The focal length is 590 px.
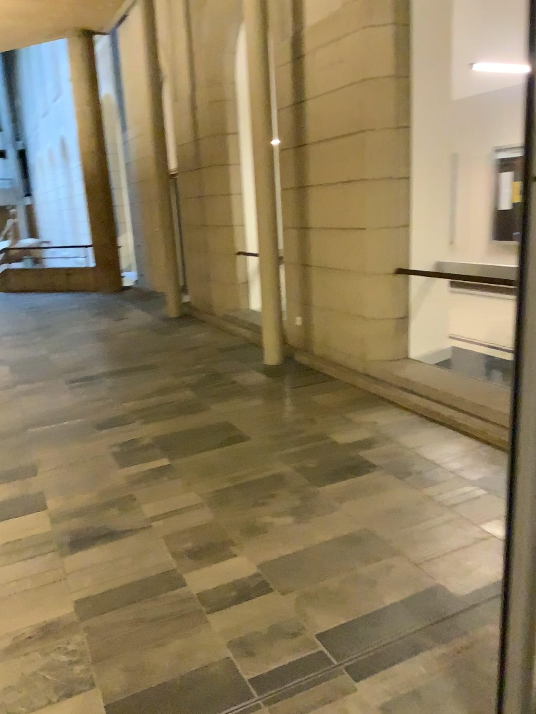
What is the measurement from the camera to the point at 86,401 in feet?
15.9

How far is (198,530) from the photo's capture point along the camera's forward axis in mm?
2912

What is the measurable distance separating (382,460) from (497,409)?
1.04 metres

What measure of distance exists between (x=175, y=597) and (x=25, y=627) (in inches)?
22.8

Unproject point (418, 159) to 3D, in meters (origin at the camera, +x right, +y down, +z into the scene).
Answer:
(1.25, -1.56, 4.87)

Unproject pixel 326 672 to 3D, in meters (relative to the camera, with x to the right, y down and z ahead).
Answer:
(0.20, 1.09, 1.99)

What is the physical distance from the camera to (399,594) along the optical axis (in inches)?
93.0

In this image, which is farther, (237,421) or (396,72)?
(396,72)

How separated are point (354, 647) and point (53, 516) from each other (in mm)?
1767

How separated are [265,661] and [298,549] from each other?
2.28 feet

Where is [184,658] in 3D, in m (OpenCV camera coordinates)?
(-0.29, 1.09, 2.09)

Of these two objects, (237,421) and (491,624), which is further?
(237,421)

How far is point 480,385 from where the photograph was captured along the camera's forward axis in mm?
4527

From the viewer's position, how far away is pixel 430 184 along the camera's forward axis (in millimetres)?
4996

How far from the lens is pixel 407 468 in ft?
11.3

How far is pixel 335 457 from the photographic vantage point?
3654 millimetres

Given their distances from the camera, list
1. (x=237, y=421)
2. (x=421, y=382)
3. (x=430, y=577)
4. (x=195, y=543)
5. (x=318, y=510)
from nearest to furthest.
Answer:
(x=430, y=577)
(x=195, y=543)
(x=318, y=510)
(x=237, y=421)
(x=421, y=382)

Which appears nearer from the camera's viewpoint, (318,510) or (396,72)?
(318,510)

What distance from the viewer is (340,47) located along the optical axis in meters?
4.83

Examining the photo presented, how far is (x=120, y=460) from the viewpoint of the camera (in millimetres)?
3750

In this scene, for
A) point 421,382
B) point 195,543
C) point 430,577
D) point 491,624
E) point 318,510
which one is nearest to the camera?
point 491,624

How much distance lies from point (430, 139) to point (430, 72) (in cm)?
54

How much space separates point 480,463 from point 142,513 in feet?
6.40
